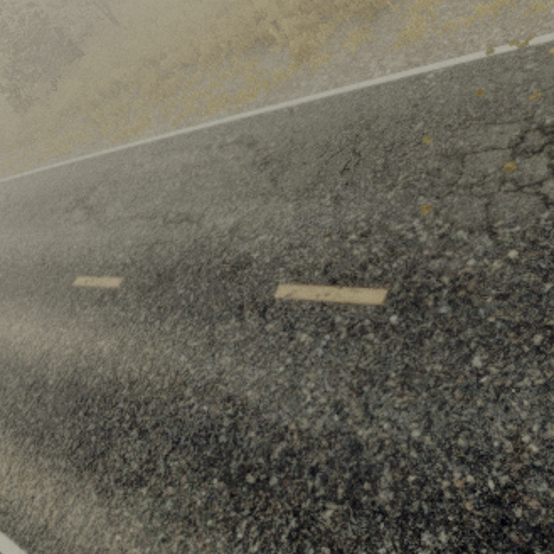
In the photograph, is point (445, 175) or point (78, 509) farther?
point (78, 509)

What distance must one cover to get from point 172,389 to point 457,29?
6.12 metres

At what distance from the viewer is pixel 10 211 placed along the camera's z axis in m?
15.0

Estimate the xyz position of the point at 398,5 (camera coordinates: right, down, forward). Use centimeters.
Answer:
(203, -446, 874)

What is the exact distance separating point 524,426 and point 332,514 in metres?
1.66

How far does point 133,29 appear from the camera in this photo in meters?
19.2

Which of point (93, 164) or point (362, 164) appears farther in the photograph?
point (93, 164)

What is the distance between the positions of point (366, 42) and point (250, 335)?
18.5 feet

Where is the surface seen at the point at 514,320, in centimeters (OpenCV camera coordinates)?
(190, 35, 407)

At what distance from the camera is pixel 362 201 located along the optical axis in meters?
6.16

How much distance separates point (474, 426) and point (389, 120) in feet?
14.2

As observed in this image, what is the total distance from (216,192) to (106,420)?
3640 mm

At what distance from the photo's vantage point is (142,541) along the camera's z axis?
5.45 meters

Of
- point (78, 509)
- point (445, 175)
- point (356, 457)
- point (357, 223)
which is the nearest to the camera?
point (356, 457)

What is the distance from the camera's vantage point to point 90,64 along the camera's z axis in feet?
63.3

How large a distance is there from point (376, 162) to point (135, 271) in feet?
13.8

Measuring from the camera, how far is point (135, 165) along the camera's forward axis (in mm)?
11512

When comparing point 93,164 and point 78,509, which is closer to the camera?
point 78,509

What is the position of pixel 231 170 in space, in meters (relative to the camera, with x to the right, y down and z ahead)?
(-0.66, -1.67, 8.70)

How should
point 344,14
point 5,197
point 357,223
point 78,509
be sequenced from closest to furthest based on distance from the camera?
point 357,223
point 78,509
point 344,14
point 5,197

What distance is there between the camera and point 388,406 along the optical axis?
440 centimetres

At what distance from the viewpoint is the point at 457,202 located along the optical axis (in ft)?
17.1

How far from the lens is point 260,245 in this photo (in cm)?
695
